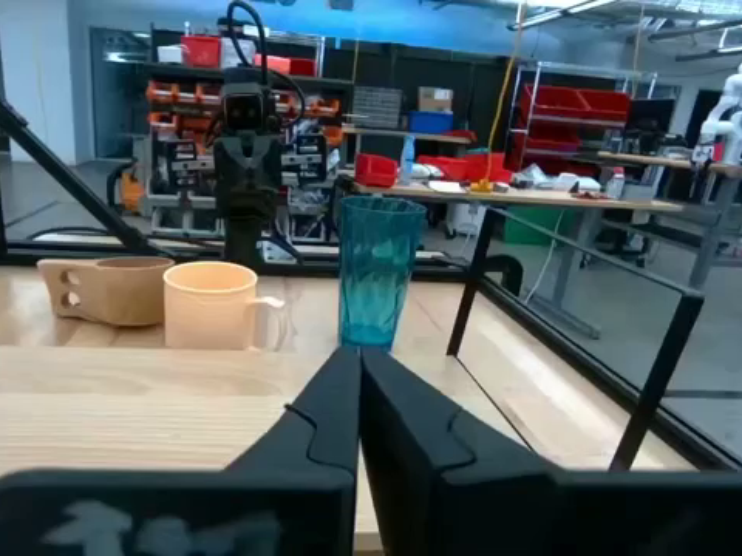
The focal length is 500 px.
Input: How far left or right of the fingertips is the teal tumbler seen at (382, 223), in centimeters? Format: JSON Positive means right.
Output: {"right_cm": 6.2}
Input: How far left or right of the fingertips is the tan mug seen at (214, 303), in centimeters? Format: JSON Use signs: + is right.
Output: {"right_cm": -9.2}
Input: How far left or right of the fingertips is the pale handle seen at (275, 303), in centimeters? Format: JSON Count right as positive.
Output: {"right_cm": -4.0}
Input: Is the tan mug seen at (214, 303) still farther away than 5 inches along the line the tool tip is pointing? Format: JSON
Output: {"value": true}
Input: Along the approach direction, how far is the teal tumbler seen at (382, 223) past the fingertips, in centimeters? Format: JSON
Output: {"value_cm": 38.2}
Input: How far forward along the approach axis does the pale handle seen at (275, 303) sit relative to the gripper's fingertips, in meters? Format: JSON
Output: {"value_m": 0.316}
